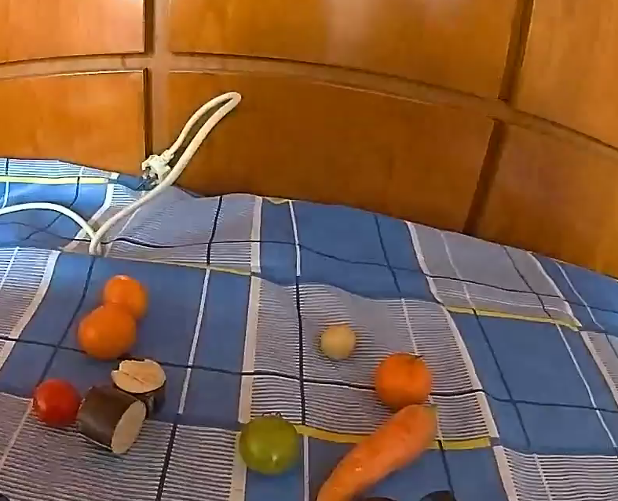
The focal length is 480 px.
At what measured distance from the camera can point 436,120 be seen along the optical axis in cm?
52.7

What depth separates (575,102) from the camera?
51.0 cm

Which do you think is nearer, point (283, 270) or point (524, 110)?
point (283, 270)

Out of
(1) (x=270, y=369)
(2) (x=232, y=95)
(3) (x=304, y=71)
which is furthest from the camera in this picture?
(3) (x=304, y=71)

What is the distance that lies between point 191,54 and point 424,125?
262mm

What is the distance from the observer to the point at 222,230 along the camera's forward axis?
464 mm

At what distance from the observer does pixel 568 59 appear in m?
0.48

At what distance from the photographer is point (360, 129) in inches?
20.79

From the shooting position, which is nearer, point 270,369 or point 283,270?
point 270,369

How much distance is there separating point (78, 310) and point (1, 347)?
68 mm

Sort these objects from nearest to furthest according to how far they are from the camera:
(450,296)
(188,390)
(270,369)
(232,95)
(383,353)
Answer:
1. (188,390)
2. (270,369)
3. (383,353)
4. (232,95)
5. (450,296)

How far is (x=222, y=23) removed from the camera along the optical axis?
0.46 m

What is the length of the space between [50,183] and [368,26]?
39.2cm

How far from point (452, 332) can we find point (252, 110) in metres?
0.30

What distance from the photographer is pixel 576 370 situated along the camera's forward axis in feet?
1.28

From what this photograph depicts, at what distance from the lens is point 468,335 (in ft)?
1.31

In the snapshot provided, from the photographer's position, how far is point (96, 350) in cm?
28.8

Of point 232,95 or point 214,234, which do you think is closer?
point 232,95

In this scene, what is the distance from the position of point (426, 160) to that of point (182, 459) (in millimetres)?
432

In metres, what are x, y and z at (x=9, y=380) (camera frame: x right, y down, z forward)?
(-0.194, 0.079, 0.261)

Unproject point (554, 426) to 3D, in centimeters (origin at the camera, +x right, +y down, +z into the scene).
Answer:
(19.7, 12.3, 32.4)

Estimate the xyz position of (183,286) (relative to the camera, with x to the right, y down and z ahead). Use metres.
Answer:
(-0.100, 0.028, 0.377)

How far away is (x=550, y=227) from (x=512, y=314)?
8.67 inches
